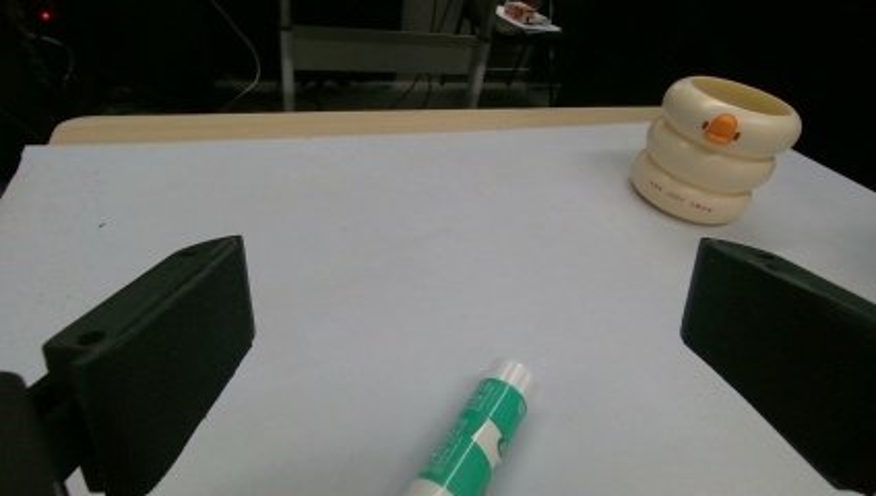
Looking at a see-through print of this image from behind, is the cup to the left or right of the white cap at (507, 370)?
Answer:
left
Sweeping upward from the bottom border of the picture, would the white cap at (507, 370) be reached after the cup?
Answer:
no
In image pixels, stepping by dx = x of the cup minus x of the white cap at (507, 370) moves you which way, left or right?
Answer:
right
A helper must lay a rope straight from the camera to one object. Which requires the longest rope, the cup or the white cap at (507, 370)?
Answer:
the cup
